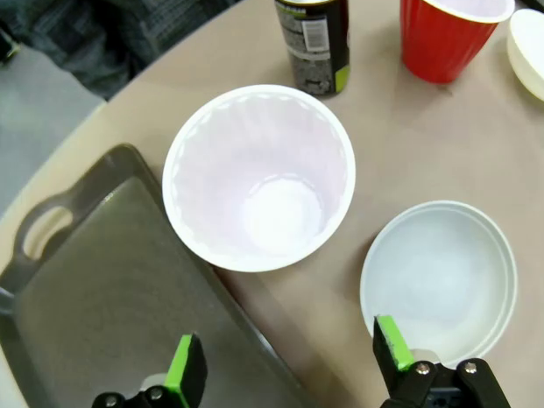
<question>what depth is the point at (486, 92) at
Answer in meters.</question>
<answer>0.274 m.</answer>
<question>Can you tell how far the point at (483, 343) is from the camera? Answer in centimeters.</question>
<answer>21.5 cm.</answer>
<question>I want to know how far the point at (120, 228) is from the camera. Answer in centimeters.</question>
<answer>26.0 cm.</answer>
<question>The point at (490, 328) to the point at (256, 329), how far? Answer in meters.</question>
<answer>0.206 m.</answer>
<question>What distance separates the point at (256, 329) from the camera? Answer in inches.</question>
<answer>9.1 in.</answer>
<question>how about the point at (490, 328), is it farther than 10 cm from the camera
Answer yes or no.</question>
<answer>Yes.</answer>
